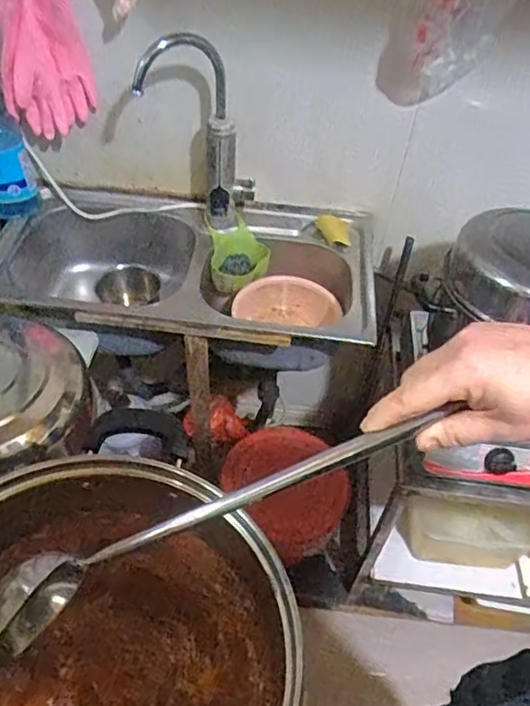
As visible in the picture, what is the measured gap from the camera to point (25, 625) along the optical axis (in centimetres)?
45.0

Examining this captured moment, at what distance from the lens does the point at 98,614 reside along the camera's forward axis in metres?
0.600

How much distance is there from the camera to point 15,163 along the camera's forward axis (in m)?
1.105

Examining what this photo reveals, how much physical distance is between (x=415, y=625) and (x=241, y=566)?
107.2cm

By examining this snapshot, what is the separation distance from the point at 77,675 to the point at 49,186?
38.61 inches

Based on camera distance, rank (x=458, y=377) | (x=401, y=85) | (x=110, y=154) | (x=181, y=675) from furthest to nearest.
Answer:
(x=110, y=154), (x=401, y=85), (x=181, y=675), (x=458, y=377)

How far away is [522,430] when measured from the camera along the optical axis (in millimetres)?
374

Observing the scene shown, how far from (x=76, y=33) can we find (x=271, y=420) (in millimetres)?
1135

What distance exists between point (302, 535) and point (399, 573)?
259mm

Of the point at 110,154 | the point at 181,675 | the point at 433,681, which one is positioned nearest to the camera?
the point at 181,675

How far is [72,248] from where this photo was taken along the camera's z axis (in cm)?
129.9

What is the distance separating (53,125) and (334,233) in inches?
23.25

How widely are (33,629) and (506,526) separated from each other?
115.3 centimetres

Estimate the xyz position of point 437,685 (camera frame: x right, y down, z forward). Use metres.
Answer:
(0.415, 0.801, 1.369)

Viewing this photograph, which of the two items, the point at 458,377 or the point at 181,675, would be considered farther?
the point at 181,675

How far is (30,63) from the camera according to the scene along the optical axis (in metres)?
1.029

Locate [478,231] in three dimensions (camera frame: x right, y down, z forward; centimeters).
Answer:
(34.5, -19.5, 95.3)

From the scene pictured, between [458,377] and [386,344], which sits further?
[386,344]

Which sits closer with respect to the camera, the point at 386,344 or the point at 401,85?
the point at 401,85

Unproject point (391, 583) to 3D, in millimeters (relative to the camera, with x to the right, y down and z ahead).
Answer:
(313, 567, 1412)

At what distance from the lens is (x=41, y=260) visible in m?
1.290

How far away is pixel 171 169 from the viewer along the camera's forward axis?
4.060ft

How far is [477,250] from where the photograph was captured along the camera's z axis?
927 mm
